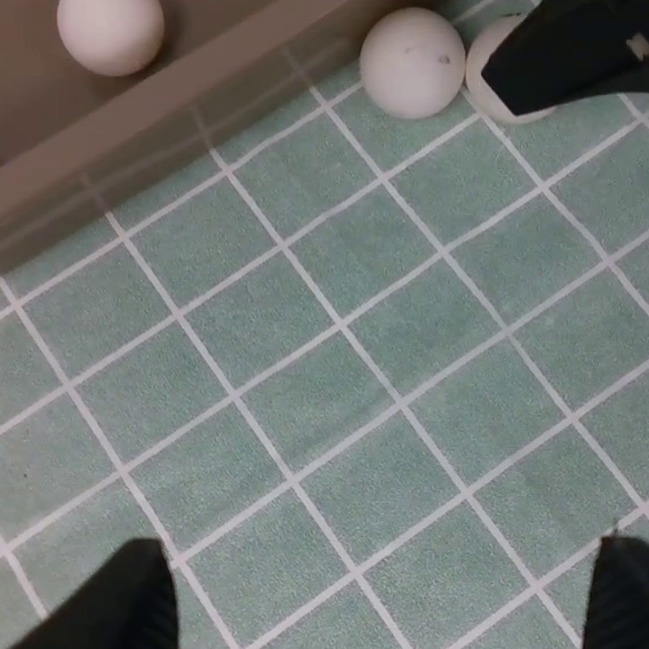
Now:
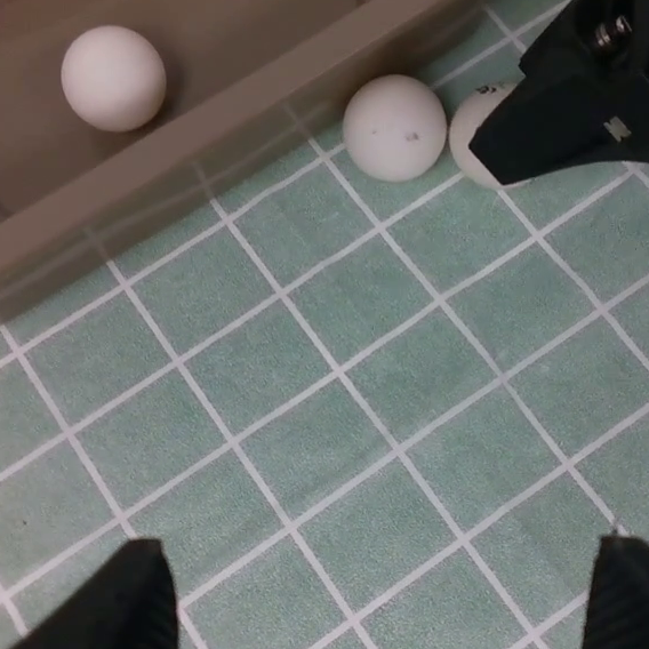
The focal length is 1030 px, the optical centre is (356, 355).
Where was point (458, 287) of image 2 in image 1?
[462, 238]
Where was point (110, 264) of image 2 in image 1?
[108, 216]
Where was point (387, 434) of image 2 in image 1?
[390, 388]
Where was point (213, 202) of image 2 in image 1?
[212, 153]
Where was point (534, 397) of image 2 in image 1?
[538, 349]
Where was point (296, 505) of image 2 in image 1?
[298, 459]
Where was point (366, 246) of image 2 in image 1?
[368, 197]
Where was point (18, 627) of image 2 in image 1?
[21, 581]
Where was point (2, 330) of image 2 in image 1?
[0, 283]
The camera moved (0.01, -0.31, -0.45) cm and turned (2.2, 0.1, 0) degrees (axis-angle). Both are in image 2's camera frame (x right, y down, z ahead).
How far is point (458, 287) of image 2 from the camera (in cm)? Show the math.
Match in image 1: (462, 238)
Lens distortion: small
Corrected for the turn = (462, 238) rotated by (-2.2, -0.1, 0) degrees = (460, 278)
Disparity in y = 278 - 287 = -9 px, too small to triangulate
Depth by eye: about 40.0 cm
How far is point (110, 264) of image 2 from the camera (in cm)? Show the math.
Match in image 1: (108, 216)
Lens distortion: small
Corrected for the turn = (108, 216) rotated by (-2.2, -0.1, 0) degrees = (107, 256)
Disparity in y = 256 - 264 = -8 px, too small to triangulate
Depth by eye: about 41.1 cm
